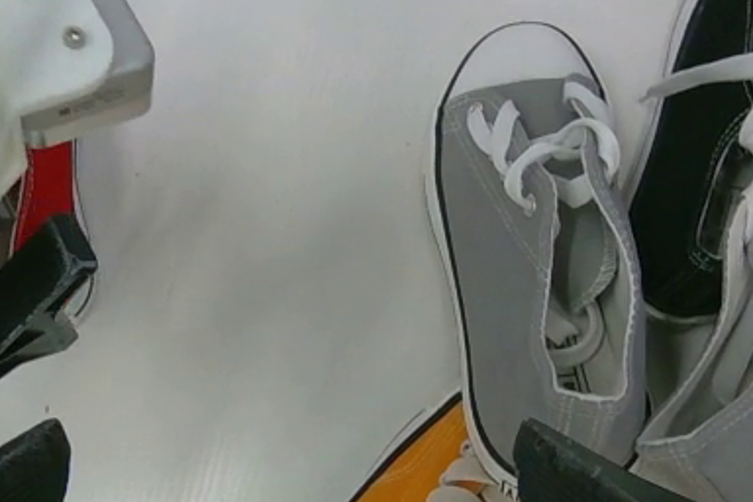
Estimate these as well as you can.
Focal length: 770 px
Input: Turning the picture 90 degrees anticlockwise into portrait, which half would hold the grey shoe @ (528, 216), the top or bottom?
Output: top
Input: After a pan to centre the grey shoe that goes twice as far as needed, on which side of centre does the grey shoe end up, left or right?
Output: left
